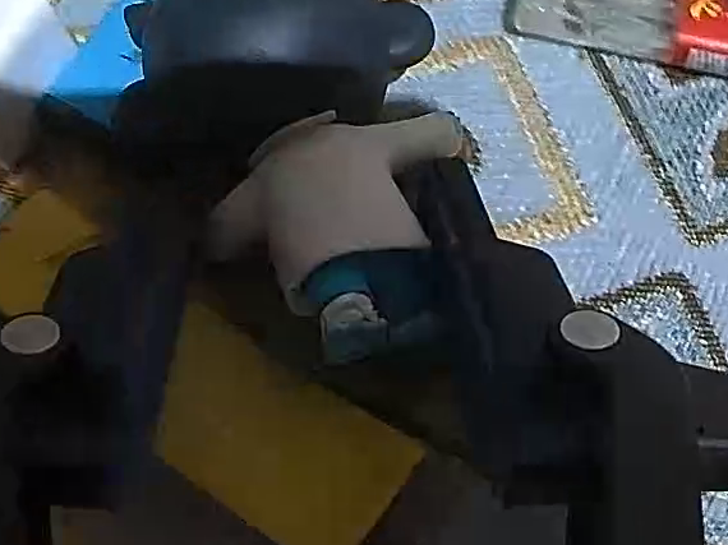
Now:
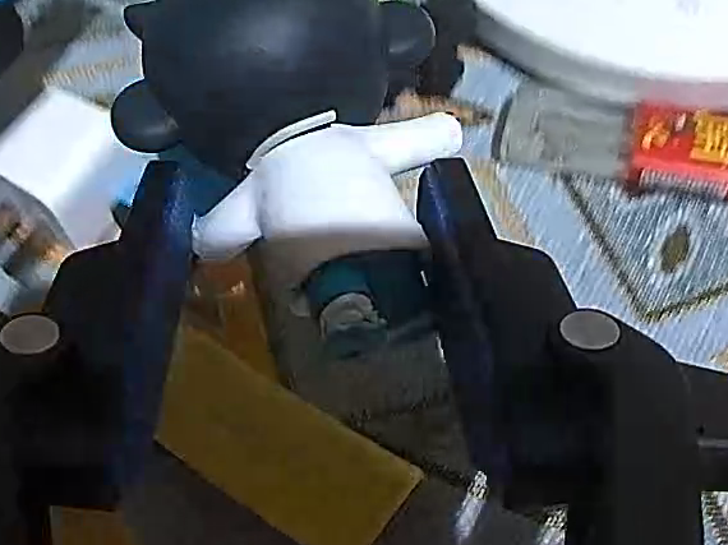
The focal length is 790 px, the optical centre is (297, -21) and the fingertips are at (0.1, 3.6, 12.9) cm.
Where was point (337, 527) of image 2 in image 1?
[328, 530]
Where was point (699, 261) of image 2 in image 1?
out of view
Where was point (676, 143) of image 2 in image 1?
out of view
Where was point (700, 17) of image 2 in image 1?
out of view
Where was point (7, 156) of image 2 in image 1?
out of view
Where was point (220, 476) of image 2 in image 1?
[210, 479]
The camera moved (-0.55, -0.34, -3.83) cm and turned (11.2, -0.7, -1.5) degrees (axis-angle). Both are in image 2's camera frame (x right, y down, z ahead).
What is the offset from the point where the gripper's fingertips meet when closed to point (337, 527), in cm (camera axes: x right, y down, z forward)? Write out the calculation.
In image 1: (328, 530)
Lens distortion: large, but it has little effect on this depth
Corrected for the turn = (328, 530) rotated by (-11.2, 0.7, 1.5) degrees = (325, 801)
Parallax in y = 801 − 527 = 274 px
Pixels from centre = 801 − (-21) = 822 px
Depth = (focal length × move down − pixels from centre × move ahead) ÷ parallax = (790 × (-0.34) − 822 × (-3.83)) ÷ 274 = (-268.6 − (-3148.26)) ÷ 274 = 2879.66 ÷ 274 = 10.5 cm
Right of the camera ≈ 0.7 cm
Down from the camera ≈ 8.9 cm
From the fingertips = (right, down, depth) − fingertips = (0.7, 8.9, 10.5) − (0.1, 3.6, 12.9) = (0.6, 5.3, -2.4) cm
Is that point where the fingertips would close? no
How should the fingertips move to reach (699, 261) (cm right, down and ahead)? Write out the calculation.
In image 1: out of view, so can't triangulate
Depth by eye ≈ 15.2 cm
Right of the camera ≈ 9.0 cm
Down from the camera ≈ 6.3 cm
From the fingertips = (right, down, depth) − fingertips = (9.0, 6.3, 15.2) − (0.1, 3.6, 12.9) = (8.9, 2.7, 2.3) cm
Is that point where the fingertips would close? no
